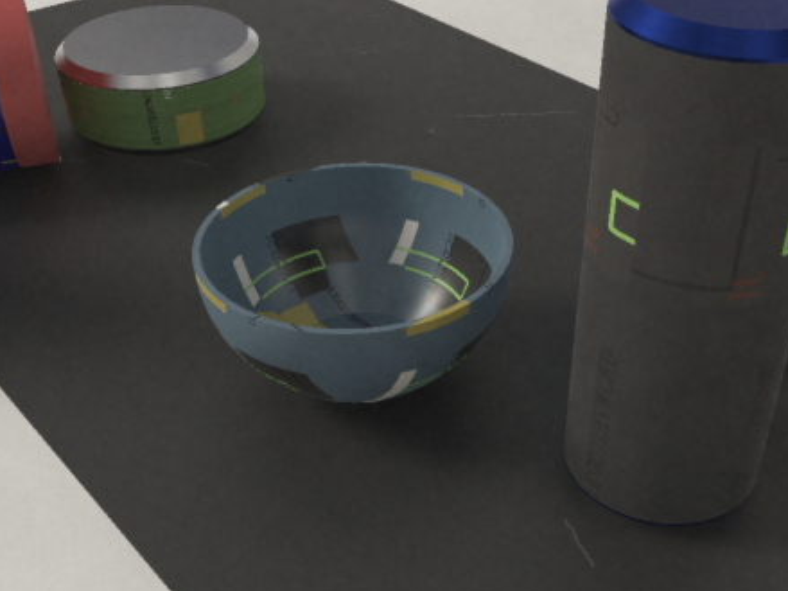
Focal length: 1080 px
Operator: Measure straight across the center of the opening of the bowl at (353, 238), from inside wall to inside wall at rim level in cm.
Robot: approximately 8.8 centimetres
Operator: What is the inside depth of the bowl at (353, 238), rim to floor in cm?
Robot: approximately 4.2 centimetres
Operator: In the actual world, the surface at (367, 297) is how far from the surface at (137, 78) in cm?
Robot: approximately 15.0 centimetres
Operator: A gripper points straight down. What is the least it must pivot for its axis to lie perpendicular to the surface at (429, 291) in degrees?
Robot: approximately 47°
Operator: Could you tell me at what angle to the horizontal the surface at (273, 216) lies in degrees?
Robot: approximately 78°
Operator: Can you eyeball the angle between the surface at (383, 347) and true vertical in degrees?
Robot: approximately 4°
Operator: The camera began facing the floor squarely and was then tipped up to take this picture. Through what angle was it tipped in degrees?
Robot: approximately 55°
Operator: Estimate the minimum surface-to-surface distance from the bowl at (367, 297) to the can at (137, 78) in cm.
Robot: approximately 11.3 centimetres
